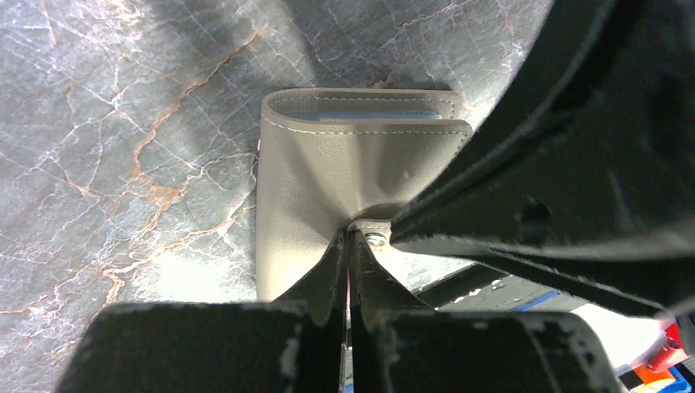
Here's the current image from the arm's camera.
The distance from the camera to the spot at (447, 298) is 9.7 inches.
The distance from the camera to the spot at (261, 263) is 6.4 inches.
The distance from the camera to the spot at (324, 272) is 4.0 inches.
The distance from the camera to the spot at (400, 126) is 4.7 inches.
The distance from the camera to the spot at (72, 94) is 3.9 inches.
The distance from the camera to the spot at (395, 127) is 4.7 inches.
